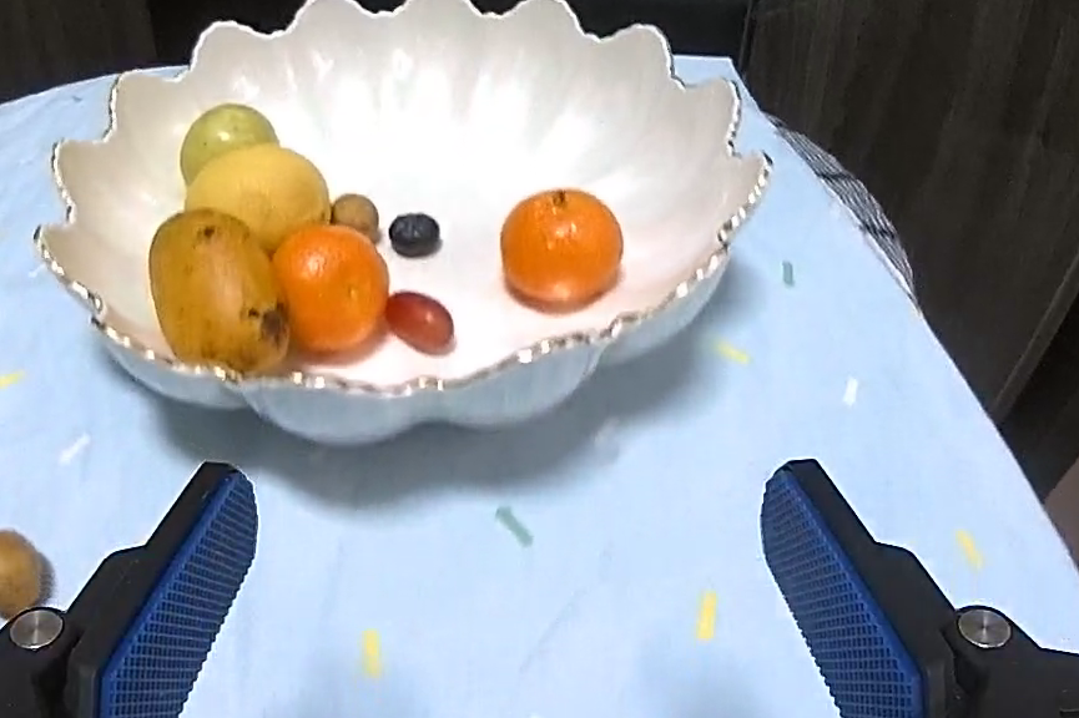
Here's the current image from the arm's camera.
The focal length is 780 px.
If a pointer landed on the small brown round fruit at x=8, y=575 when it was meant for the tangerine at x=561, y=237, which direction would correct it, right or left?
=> Right
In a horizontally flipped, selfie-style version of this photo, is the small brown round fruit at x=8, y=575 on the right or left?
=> Right
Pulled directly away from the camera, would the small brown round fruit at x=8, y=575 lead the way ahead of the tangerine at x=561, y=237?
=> No
